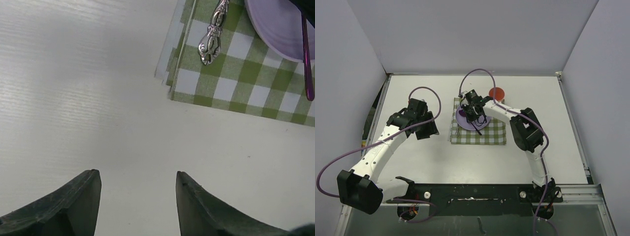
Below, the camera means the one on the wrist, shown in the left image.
Do we move right or left to line up with the silver utensil handle at (215,38)? right
Along the direction of approach, how far does the silver utensil handle at (215,38) lie ahead of the tips? I need it in centimetres. Digits only. 17.4
